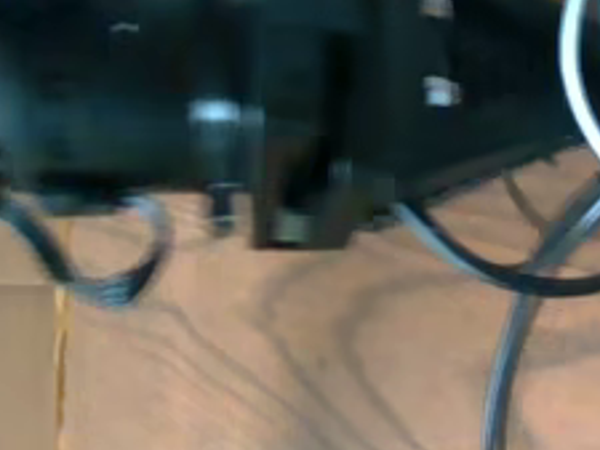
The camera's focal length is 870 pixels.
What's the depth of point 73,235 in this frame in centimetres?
89.9 cm
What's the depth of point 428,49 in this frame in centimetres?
18.5 cm
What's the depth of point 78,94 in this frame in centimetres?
17.7 cm
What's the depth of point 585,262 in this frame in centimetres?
24.8 cm
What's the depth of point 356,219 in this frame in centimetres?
19.0 cm
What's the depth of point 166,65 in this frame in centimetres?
17.7 cm
